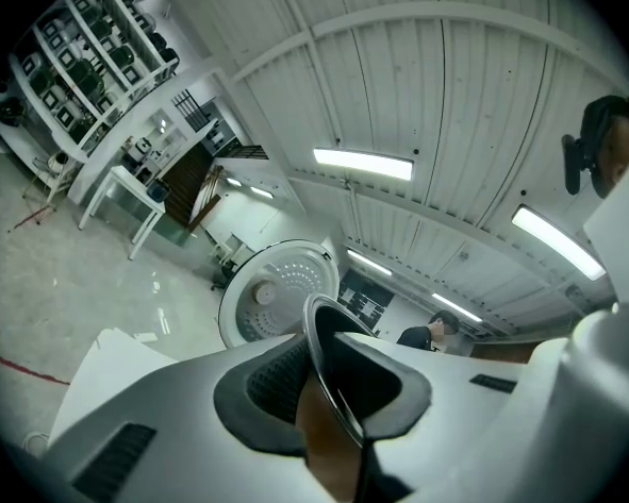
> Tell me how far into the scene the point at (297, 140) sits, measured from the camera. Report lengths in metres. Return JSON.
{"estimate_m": 2.38}
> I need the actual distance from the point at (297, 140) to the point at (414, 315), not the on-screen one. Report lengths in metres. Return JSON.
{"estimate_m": 5.11}
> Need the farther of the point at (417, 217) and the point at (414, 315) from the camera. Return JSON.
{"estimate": "point at (414, 315)"}
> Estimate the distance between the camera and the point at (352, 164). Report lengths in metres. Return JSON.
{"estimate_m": 1.60}
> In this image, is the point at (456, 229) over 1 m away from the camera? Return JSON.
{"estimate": true}
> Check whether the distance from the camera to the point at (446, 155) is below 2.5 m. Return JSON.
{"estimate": true}
